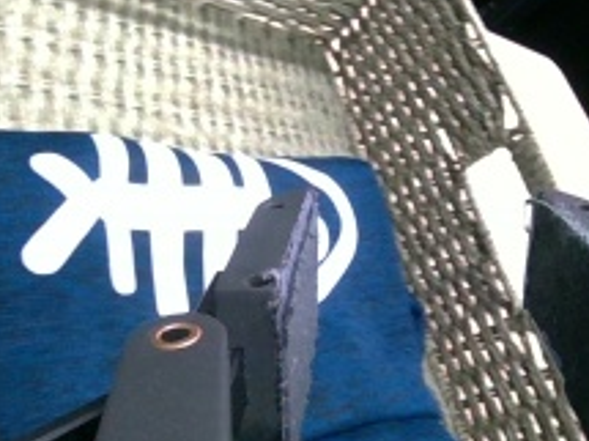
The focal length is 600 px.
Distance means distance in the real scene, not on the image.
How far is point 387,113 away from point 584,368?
30.8 cm

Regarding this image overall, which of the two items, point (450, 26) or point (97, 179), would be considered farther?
point (450, 26)

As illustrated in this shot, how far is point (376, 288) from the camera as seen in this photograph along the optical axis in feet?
0.918

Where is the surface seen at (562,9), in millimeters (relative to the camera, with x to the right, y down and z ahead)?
(735, -580, 1530)

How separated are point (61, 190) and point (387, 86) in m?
0.233

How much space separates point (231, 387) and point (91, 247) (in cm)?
14.3

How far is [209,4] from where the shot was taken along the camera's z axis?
0.372m

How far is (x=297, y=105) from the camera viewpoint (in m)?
0.378

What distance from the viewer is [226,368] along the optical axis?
0.066 meters

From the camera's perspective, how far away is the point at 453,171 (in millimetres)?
330

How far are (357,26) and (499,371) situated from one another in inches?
9.47

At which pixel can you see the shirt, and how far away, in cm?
(69,324), 18.4 cm

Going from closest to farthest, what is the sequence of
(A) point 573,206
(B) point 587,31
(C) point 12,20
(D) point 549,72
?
(A) point 573,206, (C) point 12,20, (D) point 549,72, (B) point 587,31

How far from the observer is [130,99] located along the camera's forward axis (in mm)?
300

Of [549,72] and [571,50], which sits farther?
[571,50]

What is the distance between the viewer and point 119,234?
20.2 centimetres

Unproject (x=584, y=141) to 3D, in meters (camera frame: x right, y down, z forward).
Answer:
(0.353, -0.097, 0.682)

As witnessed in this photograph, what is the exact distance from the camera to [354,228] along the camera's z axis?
285 mm
